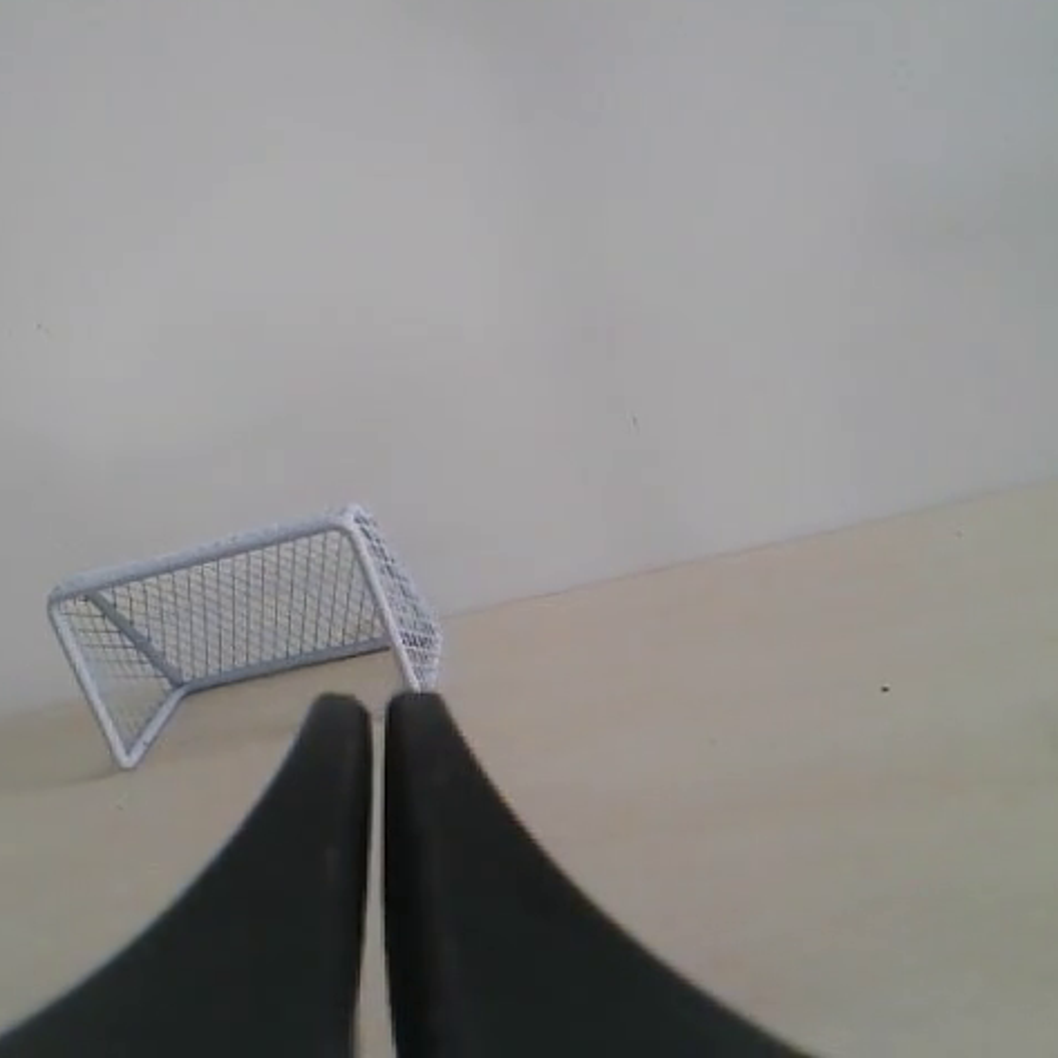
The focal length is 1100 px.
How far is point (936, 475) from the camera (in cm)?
64.8
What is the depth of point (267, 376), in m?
0.697
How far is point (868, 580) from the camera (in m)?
0.609
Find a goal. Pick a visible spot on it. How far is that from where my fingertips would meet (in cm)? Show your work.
Where the fingertips would meet: pixel (383, 768), depth ≈ 12.0 cm
Goal: pixel (305, 593), depth ≈ 72.5 cm
Forward = object depth − fingertip depth = 72.5 − 12.0 = 60.5 cm
Right of the fingertips ≈ -5.4 cm
Down from the fingertips ≈ 4.6 cm
Straight-line distance = √(forward² + right² + down²) = √(60.5² + (-5.4)² + 4.6²) = 60.9 cm
